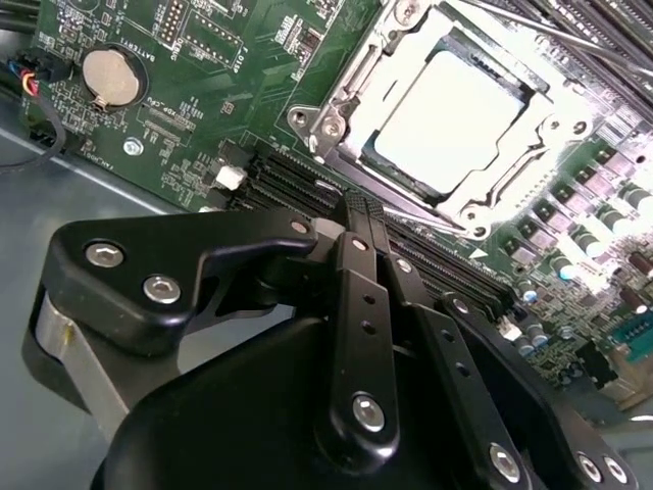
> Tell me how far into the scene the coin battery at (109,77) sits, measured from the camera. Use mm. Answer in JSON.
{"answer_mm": 146}
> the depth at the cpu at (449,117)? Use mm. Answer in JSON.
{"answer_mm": 148}
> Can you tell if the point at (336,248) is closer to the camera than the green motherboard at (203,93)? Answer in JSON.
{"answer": true}
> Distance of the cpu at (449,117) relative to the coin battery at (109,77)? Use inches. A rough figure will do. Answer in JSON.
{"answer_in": 5}
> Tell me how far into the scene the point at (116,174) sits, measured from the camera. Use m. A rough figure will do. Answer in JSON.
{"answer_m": 0.17}
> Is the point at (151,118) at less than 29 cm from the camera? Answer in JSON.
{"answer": true}
